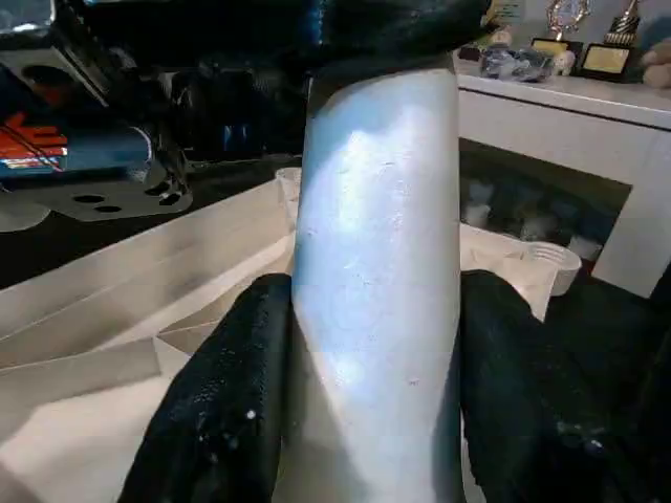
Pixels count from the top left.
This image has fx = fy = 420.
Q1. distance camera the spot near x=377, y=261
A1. 3.4 in

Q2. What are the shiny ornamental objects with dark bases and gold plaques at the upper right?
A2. They are trophies.

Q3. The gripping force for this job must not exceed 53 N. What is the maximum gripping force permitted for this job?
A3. 53 N

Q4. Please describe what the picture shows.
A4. A smooth white cylindrical object is positioned between two black gripper fingers, with a pale open container behind it and a white shelf holding trophies at the upper right.

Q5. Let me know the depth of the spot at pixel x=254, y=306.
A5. 3.4 in

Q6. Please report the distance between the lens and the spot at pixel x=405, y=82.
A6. 3.7 in

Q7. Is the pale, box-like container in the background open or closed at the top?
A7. The container is open at the top.

